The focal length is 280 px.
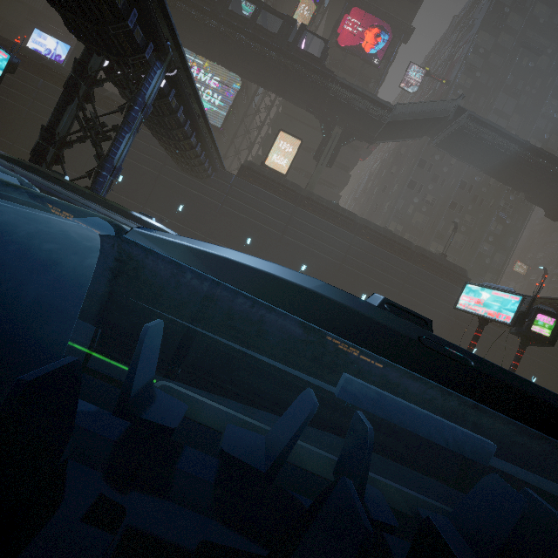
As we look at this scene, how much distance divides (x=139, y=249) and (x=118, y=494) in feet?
82.5

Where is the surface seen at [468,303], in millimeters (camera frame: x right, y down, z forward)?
(9532, 1249, 14023)

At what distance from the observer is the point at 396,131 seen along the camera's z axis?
28.7 metres

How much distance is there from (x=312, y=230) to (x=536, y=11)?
1844 inches

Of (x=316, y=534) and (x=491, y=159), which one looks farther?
(x=491, y=159)

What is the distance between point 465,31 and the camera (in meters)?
39.6

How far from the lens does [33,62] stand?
79.2 ft

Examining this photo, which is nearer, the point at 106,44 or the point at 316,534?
the point at 316,534

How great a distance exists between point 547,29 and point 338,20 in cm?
2938

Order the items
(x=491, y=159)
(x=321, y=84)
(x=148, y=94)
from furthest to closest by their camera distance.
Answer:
1. (x=491, y=159)
2. (x=321, y=84)
3. (x=148, y=94)

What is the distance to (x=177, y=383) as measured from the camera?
7176 millimetres

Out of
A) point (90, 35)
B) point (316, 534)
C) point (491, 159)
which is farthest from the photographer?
point (491, 159)

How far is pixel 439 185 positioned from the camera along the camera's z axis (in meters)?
37.5

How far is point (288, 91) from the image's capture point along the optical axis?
28.8 metres

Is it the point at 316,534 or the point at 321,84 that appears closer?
the point at 316,534

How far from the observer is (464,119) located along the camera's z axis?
85.1 feet

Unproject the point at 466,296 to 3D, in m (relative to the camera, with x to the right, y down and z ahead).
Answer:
(9.54, 0.91, 14.23)

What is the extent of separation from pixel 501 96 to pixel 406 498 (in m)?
50.4

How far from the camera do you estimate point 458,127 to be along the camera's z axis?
27.1m

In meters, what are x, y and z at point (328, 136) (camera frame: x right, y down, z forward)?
(5.07, -14.68, 28.73)

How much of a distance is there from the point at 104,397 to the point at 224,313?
17.8m

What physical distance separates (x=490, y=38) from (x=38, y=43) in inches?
2357

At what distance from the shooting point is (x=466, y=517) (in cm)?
279
